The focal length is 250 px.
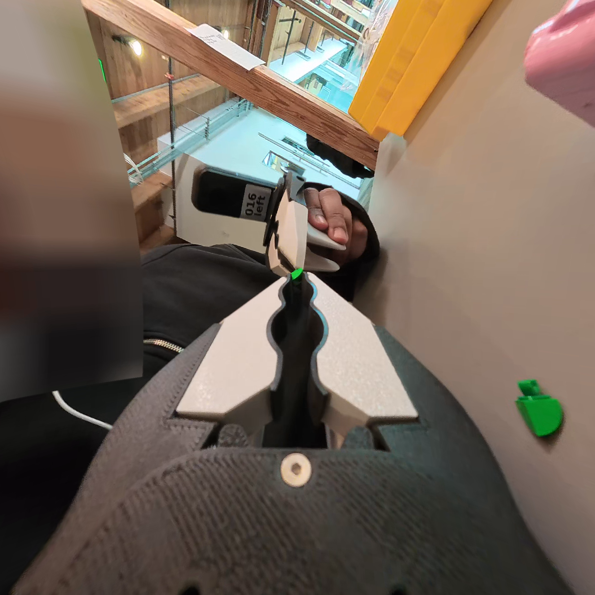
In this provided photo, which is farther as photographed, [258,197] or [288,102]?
[288,102]

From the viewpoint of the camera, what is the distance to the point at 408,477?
4.9 centimetres

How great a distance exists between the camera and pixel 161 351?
23.6 cm

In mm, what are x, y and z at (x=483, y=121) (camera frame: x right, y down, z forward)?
(144, -136, 193)

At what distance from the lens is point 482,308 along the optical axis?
117 millimetres

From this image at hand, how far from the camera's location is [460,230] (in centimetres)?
15.9

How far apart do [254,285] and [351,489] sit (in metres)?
0.32

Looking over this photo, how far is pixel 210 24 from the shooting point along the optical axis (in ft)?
12.15

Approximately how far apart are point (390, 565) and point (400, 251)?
8.88 inches

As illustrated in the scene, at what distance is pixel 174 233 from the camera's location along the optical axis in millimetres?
4757

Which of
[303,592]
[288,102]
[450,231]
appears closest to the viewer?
[303,592]

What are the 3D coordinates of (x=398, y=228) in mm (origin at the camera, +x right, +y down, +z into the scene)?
(106, -73, 263)

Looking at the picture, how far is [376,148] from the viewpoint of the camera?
1.70 metres

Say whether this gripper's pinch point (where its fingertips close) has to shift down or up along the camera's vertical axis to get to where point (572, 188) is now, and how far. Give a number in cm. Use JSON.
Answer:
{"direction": "up", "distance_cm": 3.0}

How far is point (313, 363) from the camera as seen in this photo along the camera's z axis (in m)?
0.08

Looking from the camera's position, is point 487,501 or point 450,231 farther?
point 450,231

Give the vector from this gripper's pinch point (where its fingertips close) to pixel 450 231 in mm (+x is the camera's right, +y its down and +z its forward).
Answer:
(104, -31, 16)

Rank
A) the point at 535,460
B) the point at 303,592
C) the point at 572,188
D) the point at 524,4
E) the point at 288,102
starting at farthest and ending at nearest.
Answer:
the point at 288,102 → the point at 524,4 → the point at 572,188 → the point at 535,460 → the point at 303,592

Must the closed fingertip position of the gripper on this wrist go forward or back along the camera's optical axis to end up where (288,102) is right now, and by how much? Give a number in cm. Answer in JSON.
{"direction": "forward", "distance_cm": 147.2}

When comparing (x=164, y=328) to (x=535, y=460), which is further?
(x=164, y=328)

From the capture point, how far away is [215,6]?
3649mm

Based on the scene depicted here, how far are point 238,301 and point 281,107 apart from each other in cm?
184.3

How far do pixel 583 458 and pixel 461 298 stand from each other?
0.08 metres

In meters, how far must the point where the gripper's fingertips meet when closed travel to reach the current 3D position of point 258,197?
0.16

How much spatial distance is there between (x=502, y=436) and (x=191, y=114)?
551.8 centimetres

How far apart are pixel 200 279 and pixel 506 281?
1.031ft

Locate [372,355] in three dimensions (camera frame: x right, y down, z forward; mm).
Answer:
(24, 19, 81)
